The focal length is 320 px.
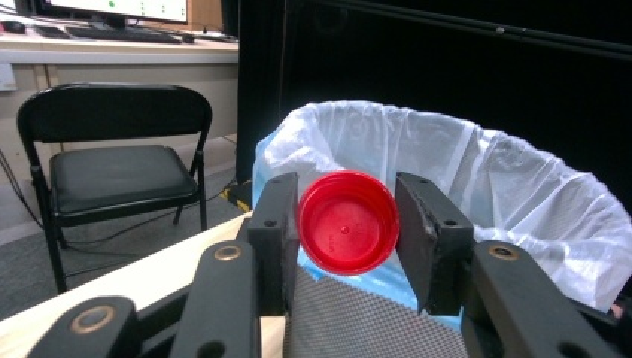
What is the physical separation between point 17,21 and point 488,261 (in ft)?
5.28

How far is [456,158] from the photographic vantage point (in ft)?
1.13

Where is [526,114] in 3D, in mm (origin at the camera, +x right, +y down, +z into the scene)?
(728, -220, 1098)

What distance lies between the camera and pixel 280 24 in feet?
4.73

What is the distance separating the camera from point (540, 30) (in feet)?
3.38

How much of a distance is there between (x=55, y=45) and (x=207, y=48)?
0.62m

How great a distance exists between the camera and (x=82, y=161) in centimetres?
105.2

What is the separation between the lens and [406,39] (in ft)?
4.20

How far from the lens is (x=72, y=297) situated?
381mm

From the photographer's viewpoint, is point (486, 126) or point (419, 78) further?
point (419, 78)

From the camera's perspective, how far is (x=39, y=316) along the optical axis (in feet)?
1.16

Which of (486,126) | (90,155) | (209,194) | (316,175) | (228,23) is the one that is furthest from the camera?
(228,23)

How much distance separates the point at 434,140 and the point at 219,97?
158.7 cm

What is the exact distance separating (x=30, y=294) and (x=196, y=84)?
1.07m

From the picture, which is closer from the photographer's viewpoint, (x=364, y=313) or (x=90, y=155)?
(x=364, y=313)

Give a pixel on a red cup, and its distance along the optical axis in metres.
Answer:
[346, 223], 0.099 metres

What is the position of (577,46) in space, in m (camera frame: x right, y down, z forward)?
(0.798, -0.398, 0.971)

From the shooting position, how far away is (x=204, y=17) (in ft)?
6.60
